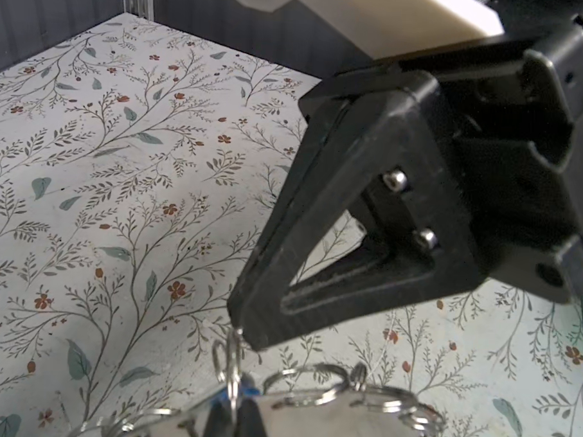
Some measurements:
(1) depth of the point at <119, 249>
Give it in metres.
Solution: 0.376
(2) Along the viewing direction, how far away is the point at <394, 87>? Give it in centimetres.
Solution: 13.2
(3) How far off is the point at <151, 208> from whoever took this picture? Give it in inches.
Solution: 16.4
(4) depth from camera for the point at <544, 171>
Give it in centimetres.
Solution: 12.0
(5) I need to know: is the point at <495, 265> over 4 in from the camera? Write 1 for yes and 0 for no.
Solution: 1
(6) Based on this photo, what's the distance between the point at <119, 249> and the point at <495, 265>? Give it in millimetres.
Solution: 316
